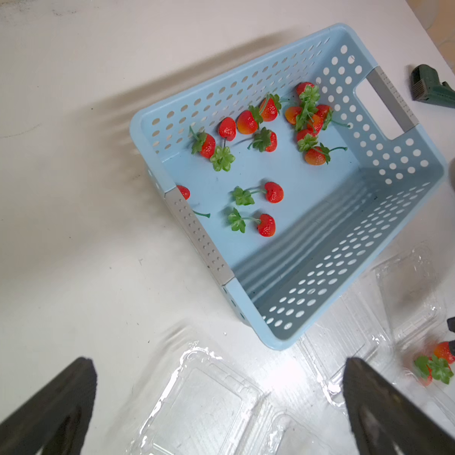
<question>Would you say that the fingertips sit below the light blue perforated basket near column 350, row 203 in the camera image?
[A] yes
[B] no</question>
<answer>[A]</answer>
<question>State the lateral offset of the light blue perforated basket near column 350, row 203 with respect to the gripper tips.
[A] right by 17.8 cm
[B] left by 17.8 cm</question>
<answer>[A]</answer>
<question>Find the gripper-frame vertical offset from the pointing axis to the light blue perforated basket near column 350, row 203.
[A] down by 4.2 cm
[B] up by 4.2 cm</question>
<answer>[A]</answer>
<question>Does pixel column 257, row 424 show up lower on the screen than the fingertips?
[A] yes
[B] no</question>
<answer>[A]</answer>
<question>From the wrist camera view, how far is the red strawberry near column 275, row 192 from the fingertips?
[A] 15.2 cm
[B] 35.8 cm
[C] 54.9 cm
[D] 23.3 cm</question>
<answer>[D]</answer>
